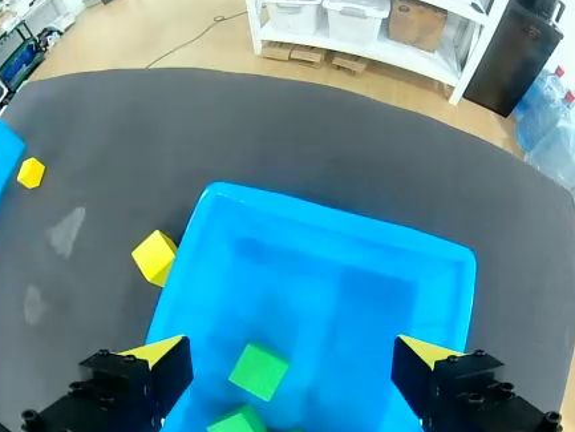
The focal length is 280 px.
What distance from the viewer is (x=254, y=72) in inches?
52.98

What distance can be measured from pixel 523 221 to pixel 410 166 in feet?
0.456

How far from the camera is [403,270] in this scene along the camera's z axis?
0.188m

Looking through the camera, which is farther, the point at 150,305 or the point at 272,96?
the point at 272,96

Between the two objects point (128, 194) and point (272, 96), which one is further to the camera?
point (272, 96)

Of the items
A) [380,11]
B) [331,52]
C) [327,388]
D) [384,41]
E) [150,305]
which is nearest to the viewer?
[327,388]

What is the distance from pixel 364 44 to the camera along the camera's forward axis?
1.150 meters

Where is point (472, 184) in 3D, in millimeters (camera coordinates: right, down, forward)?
(181, -36, 234)

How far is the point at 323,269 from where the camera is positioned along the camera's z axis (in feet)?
0.682

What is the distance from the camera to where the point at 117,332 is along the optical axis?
0.669 feet

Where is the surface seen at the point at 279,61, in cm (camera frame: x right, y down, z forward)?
(-5.3, -84.1, 136.6)

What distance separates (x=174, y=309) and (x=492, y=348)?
250mm

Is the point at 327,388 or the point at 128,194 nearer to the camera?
the point at 327,388

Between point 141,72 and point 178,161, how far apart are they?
215mm

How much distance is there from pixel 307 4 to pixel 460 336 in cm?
138.8

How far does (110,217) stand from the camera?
25.0 cm

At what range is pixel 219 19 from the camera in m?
1.654

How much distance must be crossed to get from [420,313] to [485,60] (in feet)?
4.557

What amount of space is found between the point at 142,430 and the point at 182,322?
0.105 metres

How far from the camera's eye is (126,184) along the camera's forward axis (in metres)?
0.264

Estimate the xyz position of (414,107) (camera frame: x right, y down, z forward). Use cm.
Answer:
(60.0, -53.9, 118.5)

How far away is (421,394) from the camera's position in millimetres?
75

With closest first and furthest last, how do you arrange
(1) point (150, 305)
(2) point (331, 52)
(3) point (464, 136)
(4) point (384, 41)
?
(1) point (150, 305), (3) point (464, 136), (4) point (384, 41), (2) point (331, 52)
